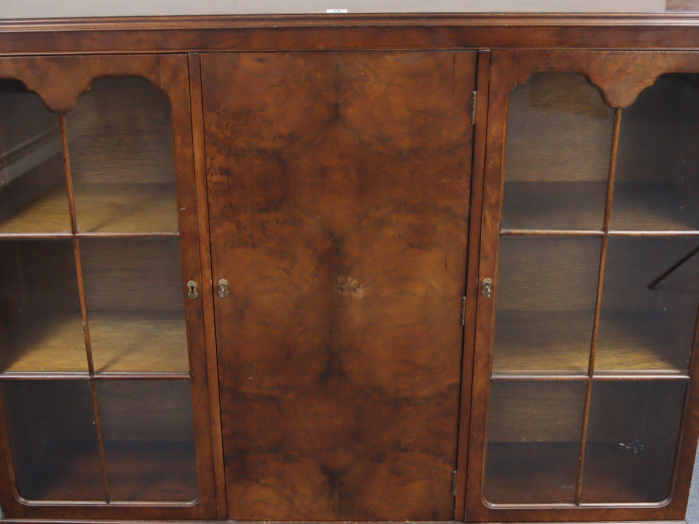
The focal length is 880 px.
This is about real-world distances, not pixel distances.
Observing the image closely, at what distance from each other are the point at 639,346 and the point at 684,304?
0.11 meters

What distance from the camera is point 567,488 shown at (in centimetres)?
163

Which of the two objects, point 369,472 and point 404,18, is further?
point 369,472

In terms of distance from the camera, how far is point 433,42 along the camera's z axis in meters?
1.32

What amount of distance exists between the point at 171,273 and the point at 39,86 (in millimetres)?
366

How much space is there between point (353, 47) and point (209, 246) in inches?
15.5

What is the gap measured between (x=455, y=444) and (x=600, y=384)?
0.92 ft

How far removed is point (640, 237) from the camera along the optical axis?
1461 millimetres

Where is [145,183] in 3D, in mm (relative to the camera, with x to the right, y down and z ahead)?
(-339, -130, 1453)

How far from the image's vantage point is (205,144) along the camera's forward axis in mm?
1368

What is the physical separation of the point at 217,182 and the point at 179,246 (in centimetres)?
13

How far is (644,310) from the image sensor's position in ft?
5.13

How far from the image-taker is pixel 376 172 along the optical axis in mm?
1393

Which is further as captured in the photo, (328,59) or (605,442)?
(605,442)

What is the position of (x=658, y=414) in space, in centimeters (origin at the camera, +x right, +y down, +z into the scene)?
(57, 28, 161)

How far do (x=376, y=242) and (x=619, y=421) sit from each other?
59 centimetres

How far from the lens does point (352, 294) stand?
146 centimetres

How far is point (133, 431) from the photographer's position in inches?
63.1

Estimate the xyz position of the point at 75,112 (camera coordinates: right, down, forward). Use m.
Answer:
(-0.43, -0.24, 1.39)

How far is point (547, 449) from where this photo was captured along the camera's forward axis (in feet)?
5.35
